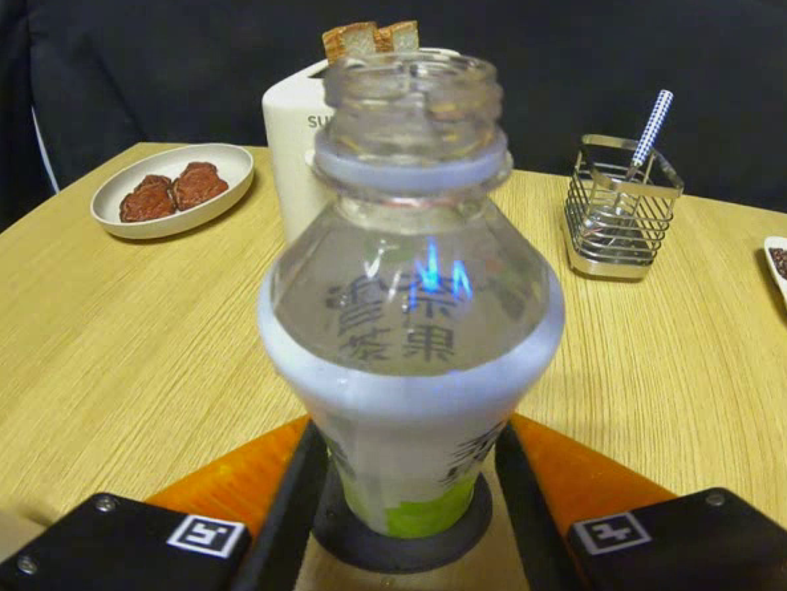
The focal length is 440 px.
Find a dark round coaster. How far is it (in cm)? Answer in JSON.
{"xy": [392, 555], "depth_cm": 13.4}
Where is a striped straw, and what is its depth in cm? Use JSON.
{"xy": [662, 104], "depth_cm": 31.2}
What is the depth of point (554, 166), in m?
0.49
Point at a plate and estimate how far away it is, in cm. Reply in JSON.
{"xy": [232, 160], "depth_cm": 46.3}
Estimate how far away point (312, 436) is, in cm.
12.2
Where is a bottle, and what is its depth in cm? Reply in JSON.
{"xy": [409, 292], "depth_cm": 7.1}
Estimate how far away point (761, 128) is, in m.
0.38
